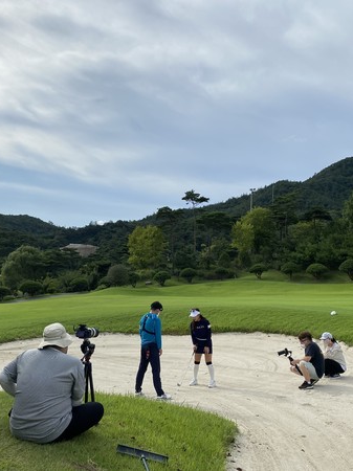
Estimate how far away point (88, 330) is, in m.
7.441
